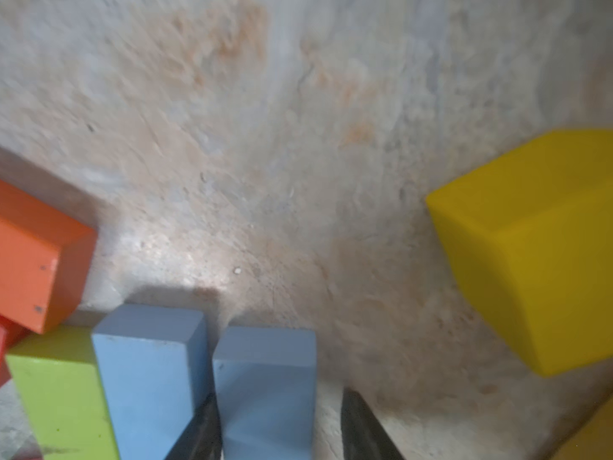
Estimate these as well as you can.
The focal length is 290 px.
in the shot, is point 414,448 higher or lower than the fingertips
lower
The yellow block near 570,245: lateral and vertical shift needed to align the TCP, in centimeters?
right: 4.4, up: 6.7
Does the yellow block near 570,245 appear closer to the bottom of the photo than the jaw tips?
no
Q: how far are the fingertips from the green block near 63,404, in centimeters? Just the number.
7.2
